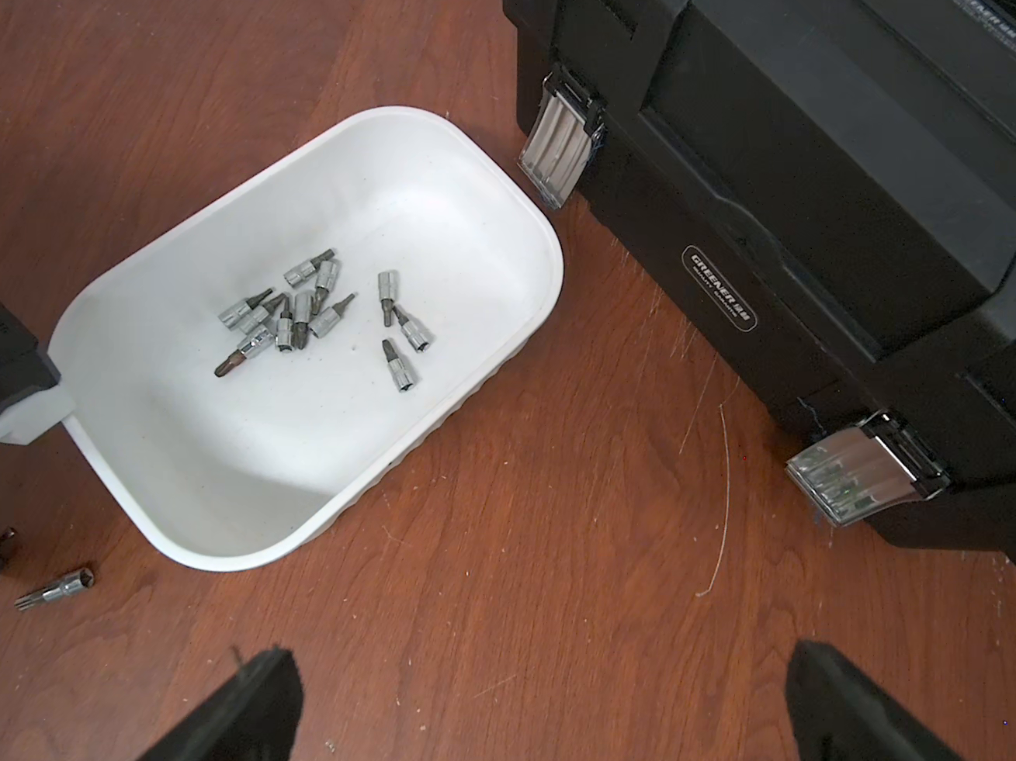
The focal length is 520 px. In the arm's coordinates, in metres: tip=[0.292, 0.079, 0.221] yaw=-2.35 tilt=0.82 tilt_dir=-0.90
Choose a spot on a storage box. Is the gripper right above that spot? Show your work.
Storage box: pixel (487, 232)
Going straight down, the gripper lands at: (499, 618)
Error right in the image ≈ -0.018 m
Error up in the image ≈ 0.222 m
Image right, in the arm's axes = (cos(yaw), sin(yaw)) = (cos(-2.35), sin(-2.35)) = (-0.703, -0.711)
Image up, in the arm's axes = (-sin(yaw), cos(yaw)) = (0.711, -0.703)
Move = error right × image right + error up × image up = -0.018 × (-0.703, -0.711) + 0.222 × (0.711, -0.703) = (0.170, -0.143) m
Goal = tip + move = (0.292, 0.079) + (0.170, -0.143) = (0.462, -0.064) m
Distance to move = √(0.170² + (-0.143)²) = 0.222 m
Lined up (within 0.02 m)? 0.222 ≥ 0.02, so no
